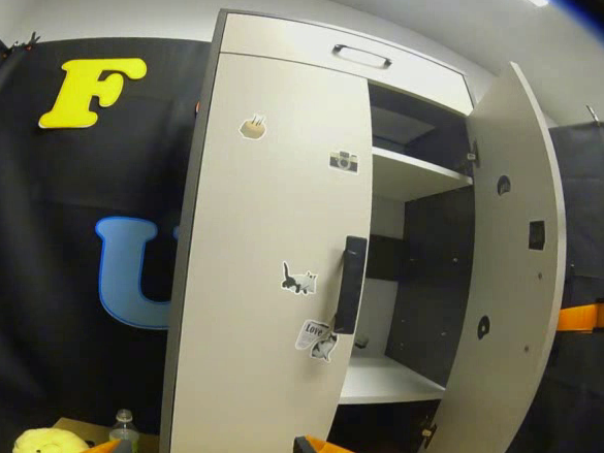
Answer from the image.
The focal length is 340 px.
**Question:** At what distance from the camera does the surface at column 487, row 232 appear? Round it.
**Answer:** 54 centimeters.

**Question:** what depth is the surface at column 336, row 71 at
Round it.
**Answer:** 55 centimeters.

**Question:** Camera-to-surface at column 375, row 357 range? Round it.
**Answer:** 77 centimeters.

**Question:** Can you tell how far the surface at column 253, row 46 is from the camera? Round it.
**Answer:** 51 centimeters.

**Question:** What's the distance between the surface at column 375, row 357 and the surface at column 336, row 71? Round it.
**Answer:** 73 centimeters.

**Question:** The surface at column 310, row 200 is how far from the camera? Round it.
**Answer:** 48 centimeters.

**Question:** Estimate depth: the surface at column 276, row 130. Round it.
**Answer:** 49 centimeters.

